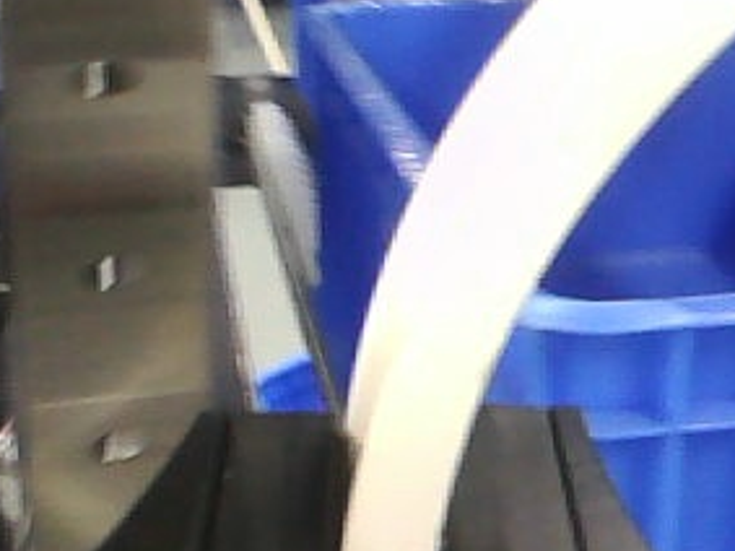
Prompt: Distance from pixel (x=346, y=443) to the white PVC pipe near (x=601, y=84)?
Response: The direct distance between the white PVC pipe near (x=601, y=84) and pixel (x=346, y=443) works out to 0.034 metres.

Prompt: From where this photo was taken, how far away is the white PVC pipe near (x=601, y=84)?
Response: Looking through the camera, the white PVC pipe near (x=601, y=84) is about 0.093 metres away.

Prompt: checking depth order, pixel (x=414, y=346) or pixel (x=66, y=180) nearer the camera?
Response: Comparing how far pixel (x=414, y=346) and pixel (x=66, y=180) are from the camera, the nearer is pixel (x=414, y=346).

Prompt: Does pixel (x=349, y=183) appear closer to the camera than pixel (x=346, y=443) in this picture? (yes/no)
Response: no

Prompt: what depth is pixel (x=164, y=58) at
Response: Along the camera's viewing axis, pixel (x=164, y=58) is 0.263 metres out.

Prompt: How far is pixel (x=177, y=133) from me, looking through this camera?
Response: Pixel (x=177, y=133) appears at a camera distance of 0.271 metres.

Prompt: What is the distance between the camera and pixel (x=40, y=385)?
Response: Measured from the camera, pixel (x=40, y=385) is 0.292 metres away.

